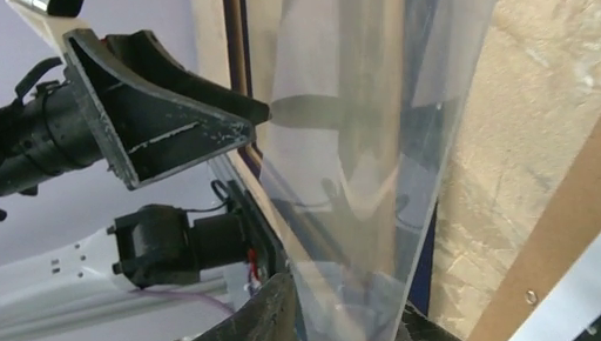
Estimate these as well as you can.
Estimate the camera's range to the point at 284,19.
37.3cm
Distance of the point at 120,276 relative to the point at 542,251?
49.3cm
Could you figure out which of the point at 581,256 and the point at 36,132 is farther away?
The point at 36,132
Which one is farther, camera-wise: the point at 542,251 or the point at 120,276?
The point at 120,276
The point at 220,153 — depth?
32.5cm
Range to the point at 434,211?
21.7cm
